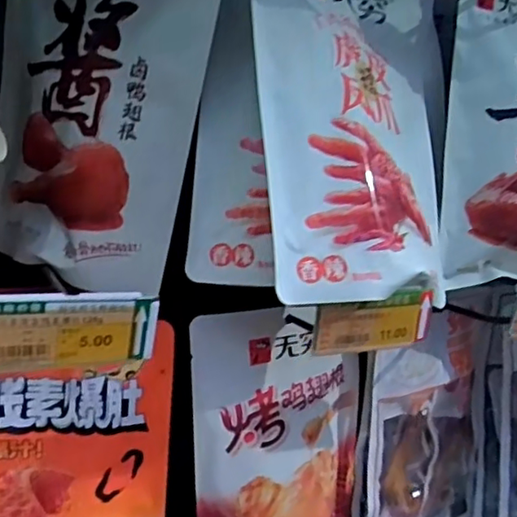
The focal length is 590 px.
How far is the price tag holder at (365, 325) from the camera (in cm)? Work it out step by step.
Opposite edges: (314, 330), (429, 314)
Physical size ≈ 7.5 cm
Apparent size = √((429 − 314)² + (330 − 314)²) = 116 px
Depth = focal length × physical size ÷ apparent size = 590 × 7.5 ÷ 116 = 38.1 cm
